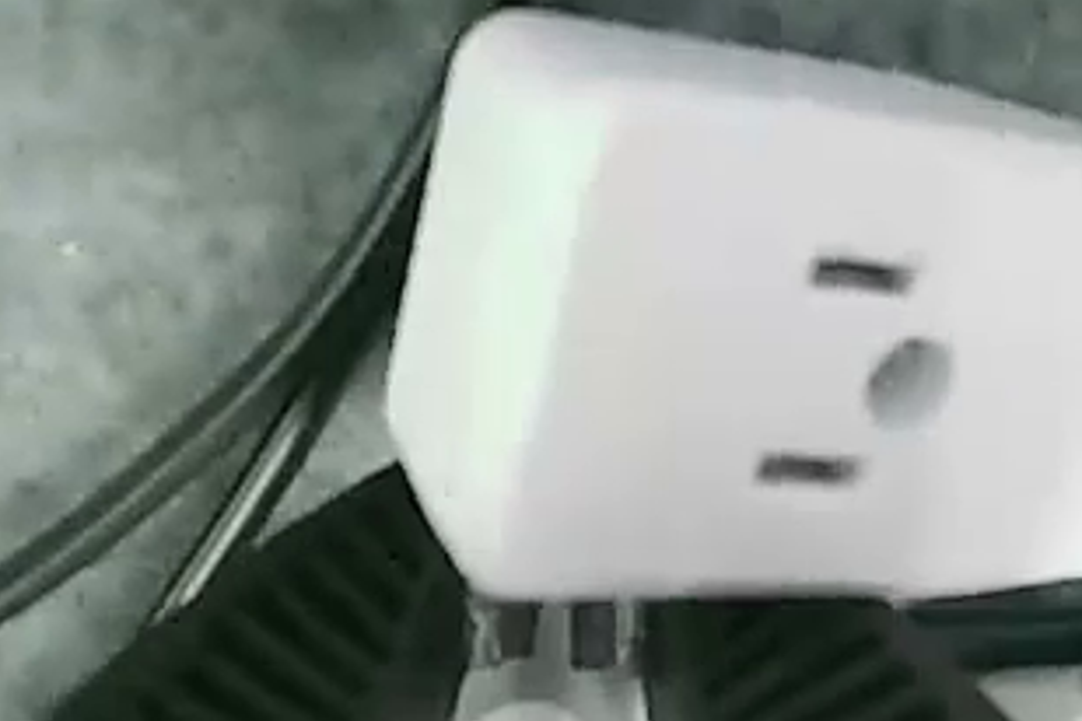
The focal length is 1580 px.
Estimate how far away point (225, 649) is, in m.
0.097
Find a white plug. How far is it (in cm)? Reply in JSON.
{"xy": [765, 320], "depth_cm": 9.0}
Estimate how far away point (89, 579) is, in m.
0.127
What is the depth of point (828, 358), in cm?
9.3
